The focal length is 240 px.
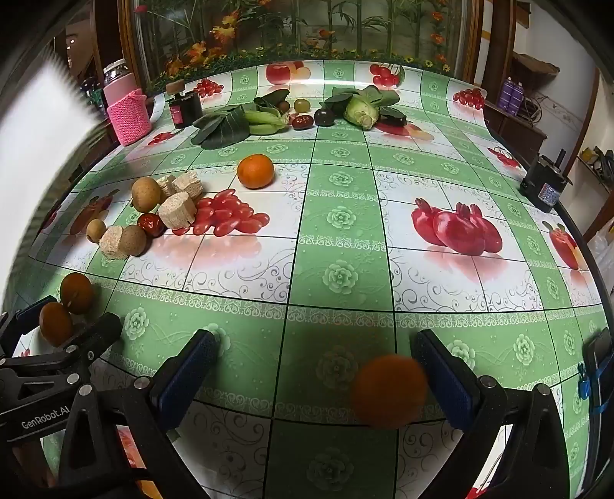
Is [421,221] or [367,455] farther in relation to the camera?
[421,221]

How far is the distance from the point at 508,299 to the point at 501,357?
1.81 inches

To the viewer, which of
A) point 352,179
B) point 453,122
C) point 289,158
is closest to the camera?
point 352,179

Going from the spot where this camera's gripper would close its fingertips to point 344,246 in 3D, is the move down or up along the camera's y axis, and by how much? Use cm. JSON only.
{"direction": "up", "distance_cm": 4.8}

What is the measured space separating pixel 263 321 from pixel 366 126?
0.27m

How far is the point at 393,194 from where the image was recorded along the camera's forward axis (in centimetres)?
18.4

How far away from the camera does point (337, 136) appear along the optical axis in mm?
253

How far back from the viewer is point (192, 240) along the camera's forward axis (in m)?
0.15

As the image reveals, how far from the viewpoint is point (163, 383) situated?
0.207ft

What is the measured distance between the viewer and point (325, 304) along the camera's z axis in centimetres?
12.7

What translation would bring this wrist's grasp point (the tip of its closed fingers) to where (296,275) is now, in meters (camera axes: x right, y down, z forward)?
(-0.011, -0.030, 0.008)

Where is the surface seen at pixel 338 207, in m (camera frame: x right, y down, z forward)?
(0.019, -0.042, 0.172)

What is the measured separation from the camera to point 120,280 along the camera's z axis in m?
0.14

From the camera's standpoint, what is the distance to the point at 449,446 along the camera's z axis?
0.248 feet

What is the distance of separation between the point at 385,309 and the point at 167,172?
262mm

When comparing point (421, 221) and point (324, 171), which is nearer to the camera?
point (421, 221)

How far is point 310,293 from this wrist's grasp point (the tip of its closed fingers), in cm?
2.1

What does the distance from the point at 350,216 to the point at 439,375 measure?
12.1cm

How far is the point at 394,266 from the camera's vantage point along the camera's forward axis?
14.1cm

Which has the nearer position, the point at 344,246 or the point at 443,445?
the point at 443,445

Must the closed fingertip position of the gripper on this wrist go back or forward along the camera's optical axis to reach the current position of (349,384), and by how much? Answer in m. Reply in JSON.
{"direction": "back", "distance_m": 0.028}

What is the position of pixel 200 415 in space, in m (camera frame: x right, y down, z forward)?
(-0.055, 0.074, 0.088)

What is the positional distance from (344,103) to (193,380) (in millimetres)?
332

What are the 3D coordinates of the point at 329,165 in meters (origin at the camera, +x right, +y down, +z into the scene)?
(0.015, -0.093, 0.208)

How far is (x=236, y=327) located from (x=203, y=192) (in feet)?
0.44

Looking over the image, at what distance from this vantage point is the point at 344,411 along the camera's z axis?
0.09 m

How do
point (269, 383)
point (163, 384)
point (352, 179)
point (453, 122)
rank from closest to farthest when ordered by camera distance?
point (163, 384)
point (269, 383)
point (352, 179)
point (453, 122)
